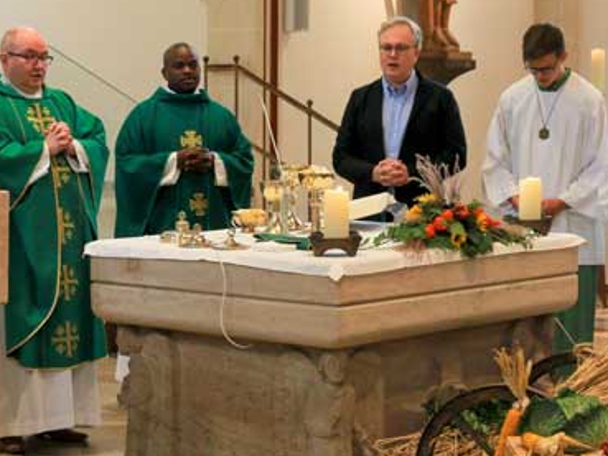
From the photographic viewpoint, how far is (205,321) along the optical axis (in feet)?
16.7

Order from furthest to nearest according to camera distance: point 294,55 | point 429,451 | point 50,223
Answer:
point 294,55 > point 50,223 > point 429,451

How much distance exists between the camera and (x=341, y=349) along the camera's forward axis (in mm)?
4867

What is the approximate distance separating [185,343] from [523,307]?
3.91ft

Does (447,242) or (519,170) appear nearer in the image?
(447,242)

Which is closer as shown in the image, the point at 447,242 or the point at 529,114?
the point at 447,242

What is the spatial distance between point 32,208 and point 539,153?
2.39 meters

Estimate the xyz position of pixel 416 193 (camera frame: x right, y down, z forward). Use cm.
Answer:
(48, -15, 679)

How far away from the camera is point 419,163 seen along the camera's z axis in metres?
5.51

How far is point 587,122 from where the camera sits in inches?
287

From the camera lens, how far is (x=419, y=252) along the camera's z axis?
507 cm

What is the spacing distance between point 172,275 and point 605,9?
856cm

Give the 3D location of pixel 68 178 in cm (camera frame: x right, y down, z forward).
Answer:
(-100, -21, 665)

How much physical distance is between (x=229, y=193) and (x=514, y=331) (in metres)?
2.04

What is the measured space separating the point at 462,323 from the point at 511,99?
2.42 meters

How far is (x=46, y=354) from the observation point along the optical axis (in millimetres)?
6531

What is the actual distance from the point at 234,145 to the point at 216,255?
95.6 inches

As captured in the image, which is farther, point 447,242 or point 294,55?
point 294,55

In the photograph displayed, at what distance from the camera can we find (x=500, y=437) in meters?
4.76

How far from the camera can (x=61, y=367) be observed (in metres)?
6.56

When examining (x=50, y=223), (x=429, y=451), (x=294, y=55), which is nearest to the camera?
(x=429, y=451)

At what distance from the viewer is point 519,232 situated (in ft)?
17.8

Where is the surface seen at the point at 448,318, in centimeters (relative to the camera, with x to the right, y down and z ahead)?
(48, 30, 515)
